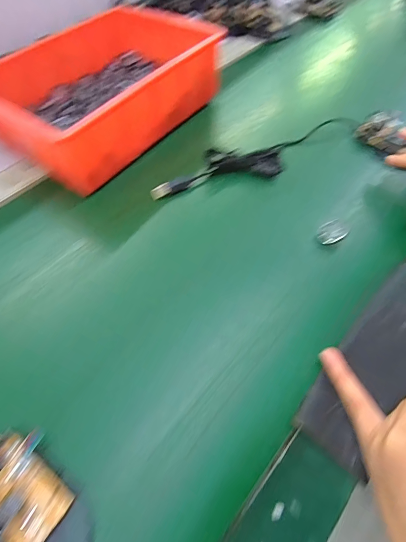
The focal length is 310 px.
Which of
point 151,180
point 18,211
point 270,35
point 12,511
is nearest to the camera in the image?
point 12,511

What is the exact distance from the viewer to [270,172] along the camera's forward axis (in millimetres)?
398

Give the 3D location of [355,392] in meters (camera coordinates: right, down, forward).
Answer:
(0.119, 0.096, 0.246)

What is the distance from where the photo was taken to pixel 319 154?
444 millimetres

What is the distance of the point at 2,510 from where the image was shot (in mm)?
201

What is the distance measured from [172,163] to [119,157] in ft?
0.282

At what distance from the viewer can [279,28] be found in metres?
0.610

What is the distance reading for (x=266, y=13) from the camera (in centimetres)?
61.0

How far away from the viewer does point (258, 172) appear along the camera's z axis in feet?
1.311

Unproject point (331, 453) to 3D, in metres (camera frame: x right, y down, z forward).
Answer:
(0.095, 0.136, 0.231)

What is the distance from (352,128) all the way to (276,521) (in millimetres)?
468

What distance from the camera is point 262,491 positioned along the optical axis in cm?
22.1

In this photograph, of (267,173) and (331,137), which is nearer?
(267,173)

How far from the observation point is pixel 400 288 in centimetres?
29.3

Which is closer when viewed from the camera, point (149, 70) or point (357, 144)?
point (357, 144)

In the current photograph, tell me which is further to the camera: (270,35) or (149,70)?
(270,35)

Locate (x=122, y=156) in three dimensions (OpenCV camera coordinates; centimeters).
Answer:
(-10.1, -14.3, 39.4)

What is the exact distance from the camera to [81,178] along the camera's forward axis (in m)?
0.369

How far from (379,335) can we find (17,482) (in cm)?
30.7

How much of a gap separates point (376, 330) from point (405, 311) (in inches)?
1.26

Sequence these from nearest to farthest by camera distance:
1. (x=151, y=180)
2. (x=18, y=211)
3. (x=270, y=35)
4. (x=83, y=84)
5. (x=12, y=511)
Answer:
(x=12, y=511)
(x=18, y=211)
(x=151, y=180)
(x=83, y=84)
(x=270, y=35)

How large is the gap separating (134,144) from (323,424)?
371 mm

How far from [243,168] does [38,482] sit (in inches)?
14.69
